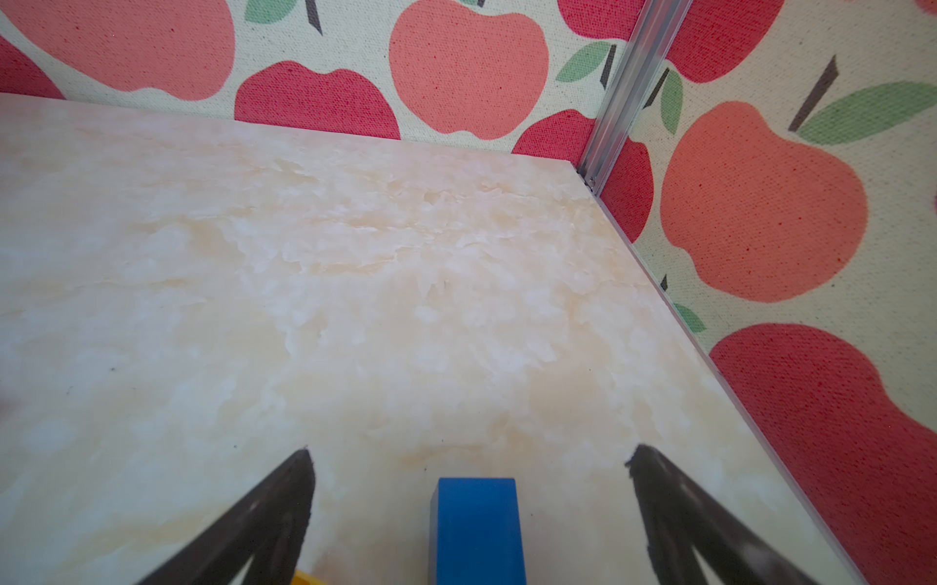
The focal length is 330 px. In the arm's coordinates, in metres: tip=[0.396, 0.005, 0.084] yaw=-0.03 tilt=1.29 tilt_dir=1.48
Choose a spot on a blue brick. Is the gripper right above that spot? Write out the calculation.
Blue brick: at (476, 532)
Spot straight below the gripper: (447, 510)
Error right in the image ≈ 0.010 m
Error up in the image ≈ -0.006 m
Image right, in the arm's axes = (cos(yaw), sin(yaw)) = (cos(-0.03), sin(-0.03)) = (1.000, -0.030)
Image up, in the arm's axes = (-sin(yaw), cos(yaw)) = (0.030, 1.000)
Move = error right · image right + error up · image up = 0.010 · (1.000, -0.030) + (-0.006) · (0.030, 1.000) = (0.010, -0.006) m
Target = tip + move = (0.396, 0.005) + (0.010, -0.006) = (0.406, -0.001) m
Length of the move = √(0.010² + (-0.006)²) = 0.012 m
Lined up (within 0.02 m)? 0.012 < 0.02, so yes
